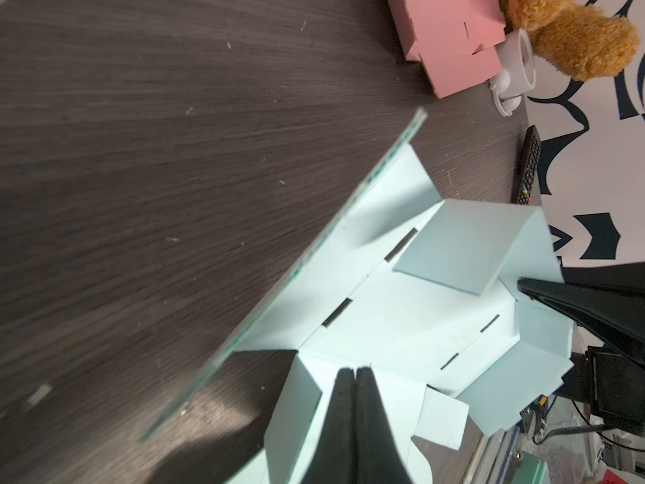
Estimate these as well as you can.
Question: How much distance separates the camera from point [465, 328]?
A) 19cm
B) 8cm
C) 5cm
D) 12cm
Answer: A

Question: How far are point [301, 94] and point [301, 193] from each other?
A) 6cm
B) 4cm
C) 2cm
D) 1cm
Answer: A

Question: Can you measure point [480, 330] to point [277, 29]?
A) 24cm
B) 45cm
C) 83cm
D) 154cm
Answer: A

